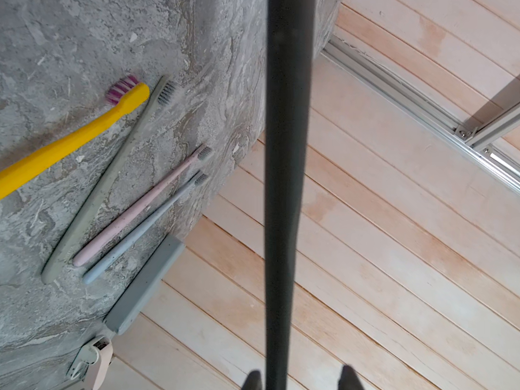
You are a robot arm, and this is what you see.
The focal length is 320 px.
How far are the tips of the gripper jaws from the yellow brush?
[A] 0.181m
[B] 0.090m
A

